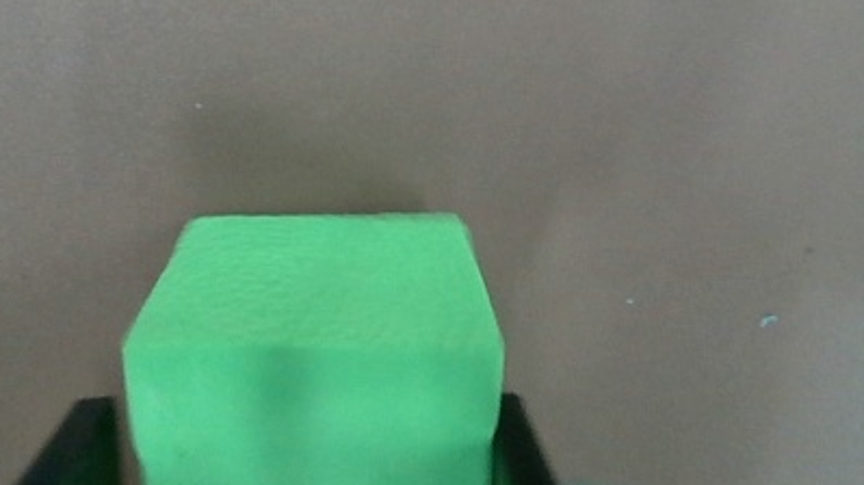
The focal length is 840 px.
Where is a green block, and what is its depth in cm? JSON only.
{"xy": [312, 358], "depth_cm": 12.1}
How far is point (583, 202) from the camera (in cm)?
19.3
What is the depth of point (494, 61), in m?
0.185
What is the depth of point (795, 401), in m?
0.208
